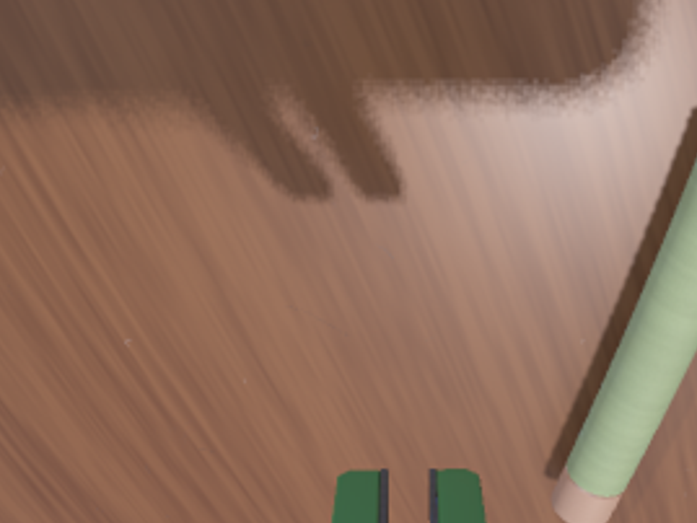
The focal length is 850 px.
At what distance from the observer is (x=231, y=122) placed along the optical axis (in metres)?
0.17

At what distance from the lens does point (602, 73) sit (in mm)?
160

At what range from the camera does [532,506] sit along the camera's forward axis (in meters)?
0.22

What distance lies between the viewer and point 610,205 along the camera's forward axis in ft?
0.57

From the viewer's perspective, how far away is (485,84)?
0.536 ft

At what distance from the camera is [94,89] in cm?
17.0

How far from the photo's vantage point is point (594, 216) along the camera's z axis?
17.6cm

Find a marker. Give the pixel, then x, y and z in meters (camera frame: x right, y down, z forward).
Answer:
(682, 288), at (0.068, 0.005, 0.165)

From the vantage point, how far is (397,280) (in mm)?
189
